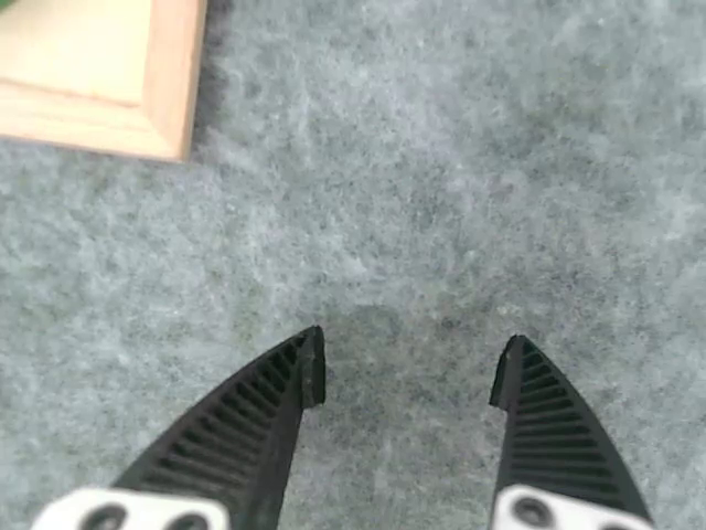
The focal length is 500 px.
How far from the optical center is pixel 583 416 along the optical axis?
92mm

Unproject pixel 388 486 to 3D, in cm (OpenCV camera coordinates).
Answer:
(1.1, 5.8, 12.8)

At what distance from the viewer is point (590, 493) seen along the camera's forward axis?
0.077m

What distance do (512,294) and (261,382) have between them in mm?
70

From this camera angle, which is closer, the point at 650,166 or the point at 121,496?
the point at 121,496

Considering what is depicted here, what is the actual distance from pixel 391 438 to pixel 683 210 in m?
0.101

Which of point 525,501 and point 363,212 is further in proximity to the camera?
point 363,212

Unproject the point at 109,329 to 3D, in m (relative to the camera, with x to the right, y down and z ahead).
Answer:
(-0.055, 0.016, 0.116)

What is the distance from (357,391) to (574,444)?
53 mm

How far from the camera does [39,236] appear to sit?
111 millimetres

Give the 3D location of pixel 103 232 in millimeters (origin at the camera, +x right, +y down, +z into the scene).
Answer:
(-55, -6, 114)

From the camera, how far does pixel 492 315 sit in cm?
13.1

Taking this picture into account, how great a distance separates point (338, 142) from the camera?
4.79 inches

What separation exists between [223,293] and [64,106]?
0.051 m

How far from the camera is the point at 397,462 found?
12.8 cm

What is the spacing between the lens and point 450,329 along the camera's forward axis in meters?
0.129

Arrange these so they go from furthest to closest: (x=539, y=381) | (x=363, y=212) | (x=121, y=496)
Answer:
(x=363, y=212)
(x=539, y=381)
(x=121, y=496)

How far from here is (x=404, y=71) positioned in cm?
12.3

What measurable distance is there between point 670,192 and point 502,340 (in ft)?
0.202

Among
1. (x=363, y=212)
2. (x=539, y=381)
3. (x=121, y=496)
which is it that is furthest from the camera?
(x=363, y=212)

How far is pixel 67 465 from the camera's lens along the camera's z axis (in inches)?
4.56

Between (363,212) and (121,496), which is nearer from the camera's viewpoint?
(121,496)

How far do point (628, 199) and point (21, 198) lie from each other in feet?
0.488
